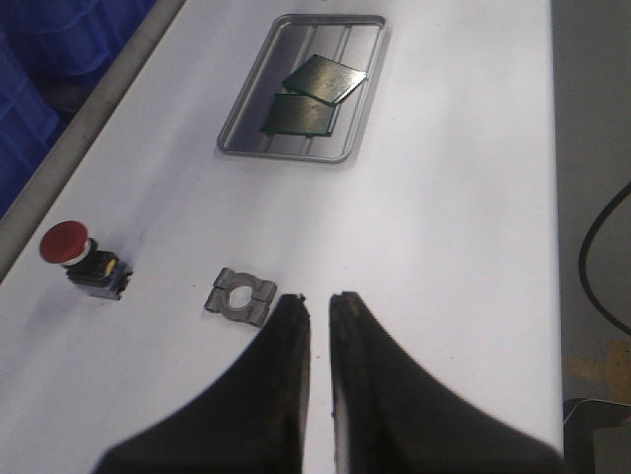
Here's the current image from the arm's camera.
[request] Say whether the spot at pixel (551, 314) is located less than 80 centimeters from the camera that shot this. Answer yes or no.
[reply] Yes.
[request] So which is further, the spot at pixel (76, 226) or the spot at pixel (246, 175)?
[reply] The spot at pixel (246, 175).
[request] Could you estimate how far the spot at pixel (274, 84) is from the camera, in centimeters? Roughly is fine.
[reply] 56 centimeters.
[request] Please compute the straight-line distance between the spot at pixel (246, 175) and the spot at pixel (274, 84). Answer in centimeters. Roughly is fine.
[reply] 13 centimeters.
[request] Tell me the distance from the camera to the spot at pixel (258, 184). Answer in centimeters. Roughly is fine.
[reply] 48 centimeters.
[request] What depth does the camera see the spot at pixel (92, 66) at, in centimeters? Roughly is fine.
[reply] 56 centimeters.
